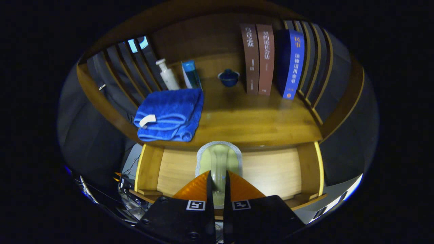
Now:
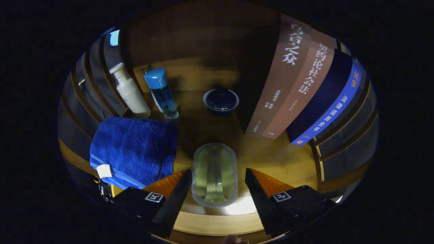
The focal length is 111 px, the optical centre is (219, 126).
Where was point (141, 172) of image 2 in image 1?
[182, 109]
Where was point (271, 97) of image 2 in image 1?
[250, 63]
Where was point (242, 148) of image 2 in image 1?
[246, 101]
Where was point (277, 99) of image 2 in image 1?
[254, 64]
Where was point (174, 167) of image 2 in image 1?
[202, 115]
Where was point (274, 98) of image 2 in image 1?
[252, 64]
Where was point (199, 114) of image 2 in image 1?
[217, 88]
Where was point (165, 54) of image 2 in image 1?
[188, 54]
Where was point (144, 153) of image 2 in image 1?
[185, 100]
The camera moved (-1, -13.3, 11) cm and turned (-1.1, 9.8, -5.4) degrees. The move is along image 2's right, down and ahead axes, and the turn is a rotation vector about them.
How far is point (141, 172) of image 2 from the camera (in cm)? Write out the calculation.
Match in image 1: (182, 109)
Lens distortion: too large to triangulate
Depth by eye ≈ 11.4 cm
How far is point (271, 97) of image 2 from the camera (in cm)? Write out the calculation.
Match in image 1: (250, 63)
Lens distortion: too large to triangulate
Depth by eye ≈ 12.8 cm
